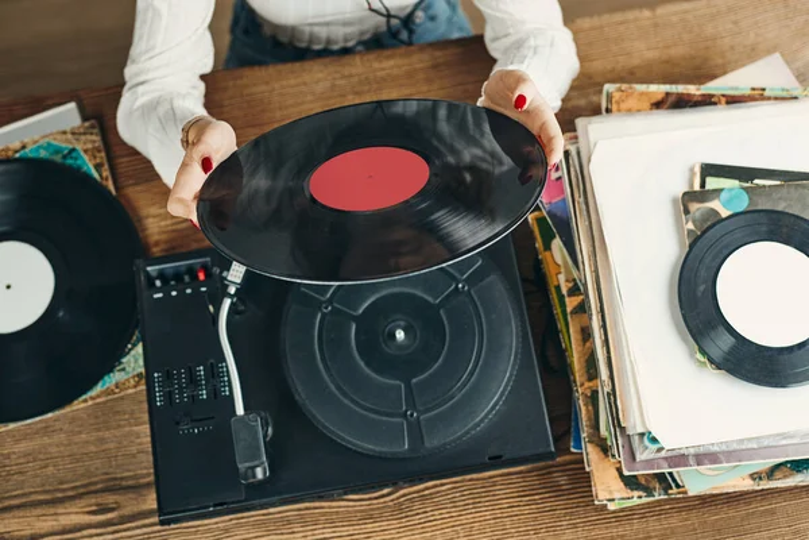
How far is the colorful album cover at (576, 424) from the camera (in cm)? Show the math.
Opposite edges: (575, 397), (574, 453)
True size ≈ 6.6 cm
Size in the image = √((575 − 574)² + (453 − 397)²) = 56 px
Focal length ≈ 760 px
Distance = focal length × true size / size in the image = 760 × 6.6 / 56 = 89.6 cm
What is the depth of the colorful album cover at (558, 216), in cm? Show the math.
Opposite edges: (553, 167), (579, 284)
True size ≈ 14.4 cm
Size in the image = √((579 − 553)² + (284 − 167)²) = 120 px
Distance = focal length × true size / size in the image = 760 × 14.4 / 120 = 91.2 cm
